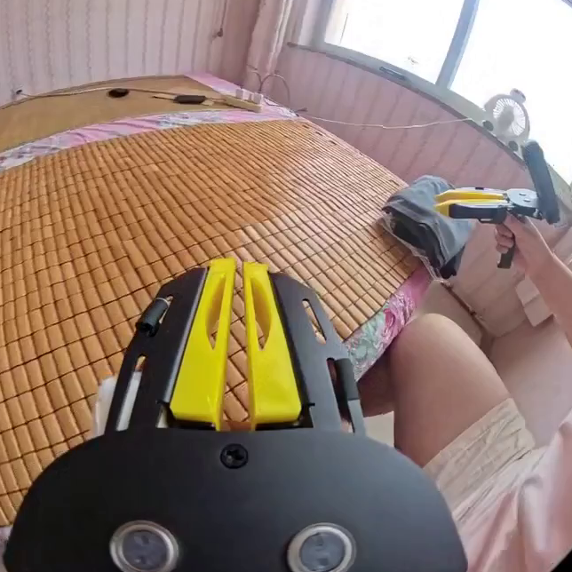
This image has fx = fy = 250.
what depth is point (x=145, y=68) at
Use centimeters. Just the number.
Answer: 112.0
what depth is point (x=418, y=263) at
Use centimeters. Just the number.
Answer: 66.8
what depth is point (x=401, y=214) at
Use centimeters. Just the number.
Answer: 64.6
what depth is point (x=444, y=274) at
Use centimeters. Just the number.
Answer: 65.5
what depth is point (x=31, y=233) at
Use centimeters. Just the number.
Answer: 34.1
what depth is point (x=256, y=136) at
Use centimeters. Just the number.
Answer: 88.2
